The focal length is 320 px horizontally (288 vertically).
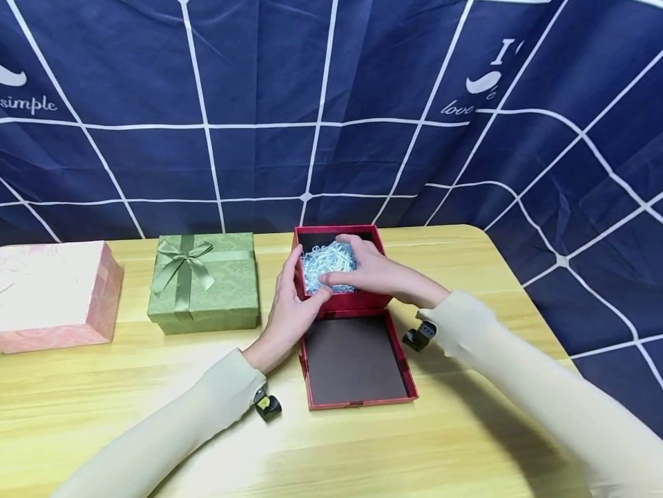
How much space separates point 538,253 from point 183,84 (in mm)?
656

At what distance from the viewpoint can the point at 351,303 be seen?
525 millimetres

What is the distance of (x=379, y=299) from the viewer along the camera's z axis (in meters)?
0.545

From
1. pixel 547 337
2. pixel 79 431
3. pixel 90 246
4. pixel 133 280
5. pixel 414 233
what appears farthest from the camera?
pixel 414 233

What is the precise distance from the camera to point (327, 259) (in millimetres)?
540

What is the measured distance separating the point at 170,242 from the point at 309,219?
0.271 m

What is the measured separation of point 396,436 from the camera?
46.6 centimetres

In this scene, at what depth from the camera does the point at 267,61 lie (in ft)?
1.203

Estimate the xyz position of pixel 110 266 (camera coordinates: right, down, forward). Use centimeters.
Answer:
(-35.4, 3.2, 47.3)

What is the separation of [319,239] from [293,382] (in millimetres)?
273

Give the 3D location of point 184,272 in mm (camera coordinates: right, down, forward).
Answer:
(-216, 38, 449)

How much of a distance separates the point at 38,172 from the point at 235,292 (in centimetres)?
34.6

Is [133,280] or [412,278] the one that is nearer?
[412,278]

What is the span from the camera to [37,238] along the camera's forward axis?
1.733 ft

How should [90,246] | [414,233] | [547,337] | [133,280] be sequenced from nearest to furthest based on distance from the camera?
[90,246], [133,280], [547,337], [414,233]

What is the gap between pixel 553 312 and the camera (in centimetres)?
64.2

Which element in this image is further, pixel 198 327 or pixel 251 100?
pixel 198 327

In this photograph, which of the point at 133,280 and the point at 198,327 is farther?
the point at 133,280

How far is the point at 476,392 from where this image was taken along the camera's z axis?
1.713 feet

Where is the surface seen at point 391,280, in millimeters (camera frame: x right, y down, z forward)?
(77, 45, 432)

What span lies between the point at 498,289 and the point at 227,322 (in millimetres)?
519

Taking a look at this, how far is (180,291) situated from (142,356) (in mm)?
143

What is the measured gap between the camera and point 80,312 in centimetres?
38.7
